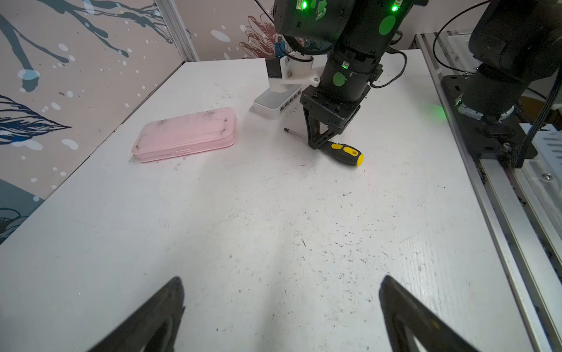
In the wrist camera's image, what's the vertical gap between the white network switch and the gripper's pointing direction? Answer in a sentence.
Offset is 2.3cm up.
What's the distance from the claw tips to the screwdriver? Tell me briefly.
Around 24.3cm to the screwdriver.
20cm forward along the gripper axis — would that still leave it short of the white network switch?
yes
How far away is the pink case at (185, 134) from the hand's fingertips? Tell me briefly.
Approximately 35.6cm.
